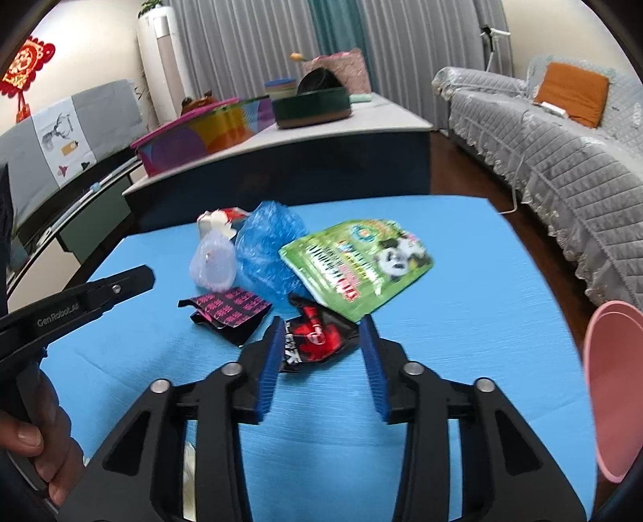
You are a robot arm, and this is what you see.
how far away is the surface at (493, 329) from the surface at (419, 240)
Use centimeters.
11.4
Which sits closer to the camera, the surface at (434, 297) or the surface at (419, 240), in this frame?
surface at (434, 297)
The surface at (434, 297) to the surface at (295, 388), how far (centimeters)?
13.4
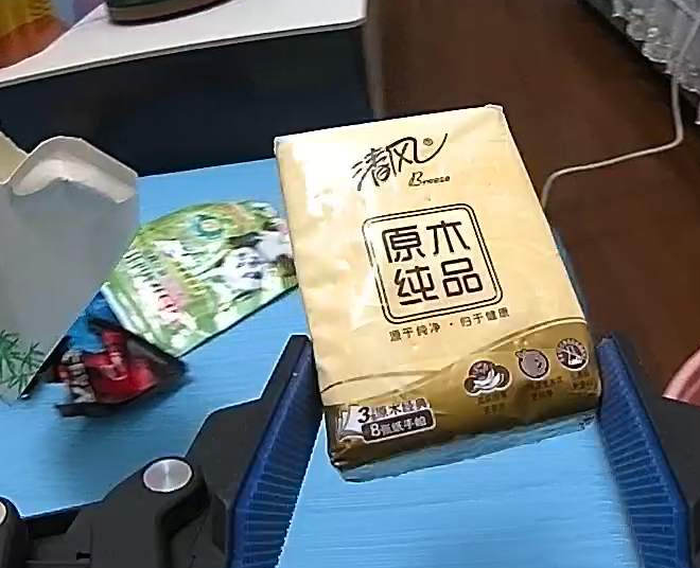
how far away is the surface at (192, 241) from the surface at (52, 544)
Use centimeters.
32.2
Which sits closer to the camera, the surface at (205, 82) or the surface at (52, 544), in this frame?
surface at (52, 544)
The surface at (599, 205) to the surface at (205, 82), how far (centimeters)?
65.8
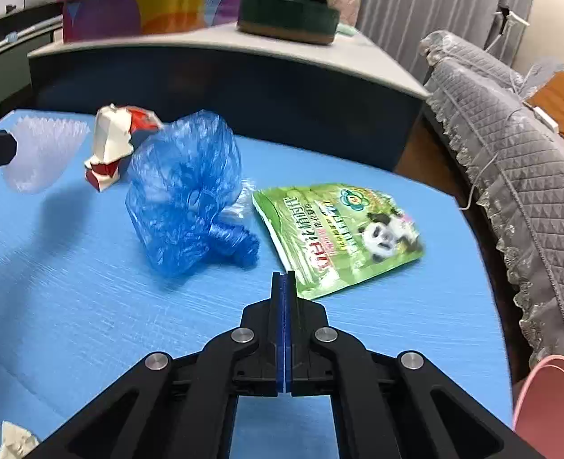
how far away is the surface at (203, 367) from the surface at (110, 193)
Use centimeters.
19.8
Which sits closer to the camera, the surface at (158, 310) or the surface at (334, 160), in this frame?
surface at (158, 310)
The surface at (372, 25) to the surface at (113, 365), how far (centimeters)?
216.6
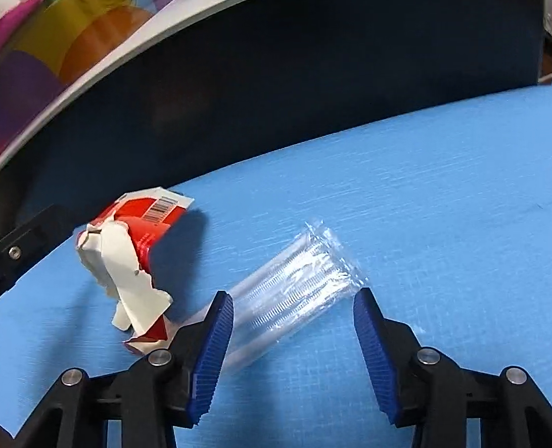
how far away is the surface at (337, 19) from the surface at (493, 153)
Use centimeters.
11.3
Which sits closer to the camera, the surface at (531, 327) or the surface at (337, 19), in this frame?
surface at (531, 327)
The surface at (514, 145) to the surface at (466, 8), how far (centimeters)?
8.5
